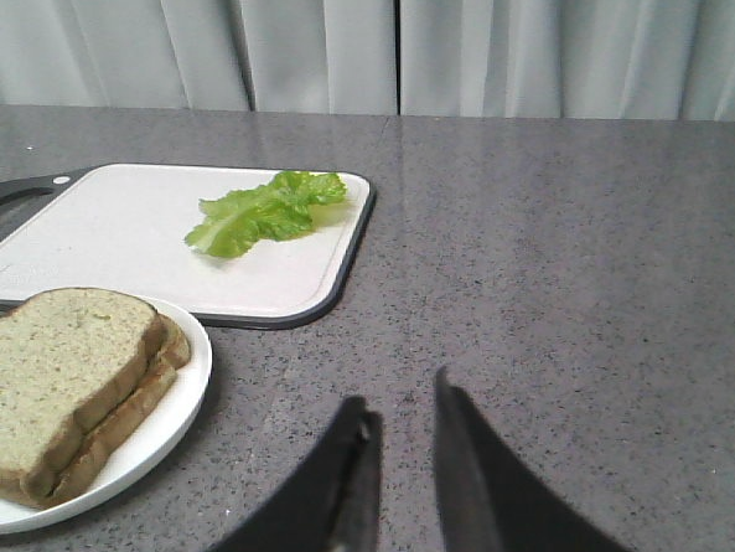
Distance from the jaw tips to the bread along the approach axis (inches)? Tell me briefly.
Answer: 8.6 in more.
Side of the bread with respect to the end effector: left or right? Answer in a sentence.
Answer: I'd say left.
